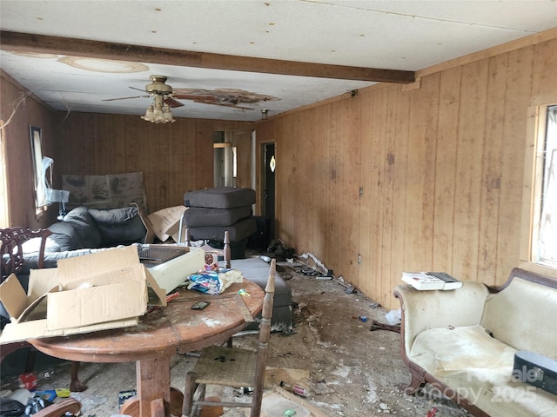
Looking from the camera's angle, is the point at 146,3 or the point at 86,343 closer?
the point at 86,343

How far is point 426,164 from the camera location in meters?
3.41

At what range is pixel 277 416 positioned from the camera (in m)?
2.24

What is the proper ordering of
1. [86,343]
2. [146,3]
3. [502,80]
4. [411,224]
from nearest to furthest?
[86,343]
[146,3]
[502,80]
[411,224]

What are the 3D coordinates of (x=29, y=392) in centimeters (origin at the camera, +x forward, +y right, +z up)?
(248, -161, -119)

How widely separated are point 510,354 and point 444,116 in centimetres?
188

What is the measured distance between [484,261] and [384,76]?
1.76 metres

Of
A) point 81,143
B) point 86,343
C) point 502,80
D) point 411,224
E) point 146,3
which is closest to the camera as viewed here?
point 86,343

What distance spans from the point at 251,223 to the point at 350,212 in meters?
1.50

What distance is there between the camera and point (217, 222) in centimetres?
484

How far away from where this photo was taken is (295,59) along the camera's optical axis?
10.1 feet

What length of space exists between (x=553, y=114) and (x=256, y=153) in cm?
576

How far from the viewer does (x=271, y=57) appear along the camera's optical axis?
302 cm

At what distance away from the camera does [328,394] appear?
8.34 ft

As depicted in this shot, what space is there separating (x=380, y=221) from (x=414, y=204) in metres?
0.56

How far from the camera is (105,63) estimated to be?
3.26 metres

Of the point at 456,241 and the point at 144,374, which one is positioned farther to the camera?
the point at 456,241

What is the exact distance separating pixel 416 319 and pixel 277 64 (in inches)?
85.4

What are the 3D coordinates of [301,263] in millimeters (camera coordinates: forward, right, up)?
(5867, 351, -841)

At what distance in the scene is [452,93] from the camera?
3.11 m

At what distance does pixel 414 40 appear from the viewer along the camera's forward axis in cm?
258

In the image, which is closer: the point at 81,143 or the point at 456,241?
the point at 456,241

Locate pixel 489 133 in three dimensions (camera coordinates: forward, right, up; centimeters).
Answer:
(279, 153, 55)
